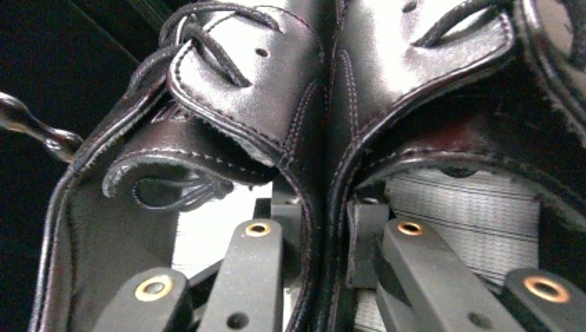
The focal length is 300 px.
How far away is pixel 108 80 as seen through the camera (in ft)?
3.614

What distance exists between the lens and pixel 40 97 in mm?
918

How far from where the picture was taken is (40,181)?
917 millimetres

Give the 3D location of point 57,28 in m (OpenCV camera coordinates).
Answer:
(-0.741, -0.433, 0.941)

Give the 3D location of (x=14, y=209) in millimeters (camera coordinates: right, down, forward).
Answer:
(-811, 128, 871)

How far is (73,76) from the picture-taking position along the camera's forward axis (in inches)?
39.23

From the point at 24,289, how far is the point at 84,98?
627 millimetres

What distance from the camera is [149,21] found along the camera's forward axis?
1.175 m

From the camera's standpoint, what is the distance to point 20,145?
0.864 metres

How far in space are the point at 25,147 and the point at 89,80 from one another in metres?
0.303

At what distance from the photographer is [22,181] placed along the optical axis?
87.8 centimetres

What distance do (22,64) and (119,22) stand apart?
357 millimetres

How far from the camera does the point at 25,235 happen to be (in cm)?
90.0
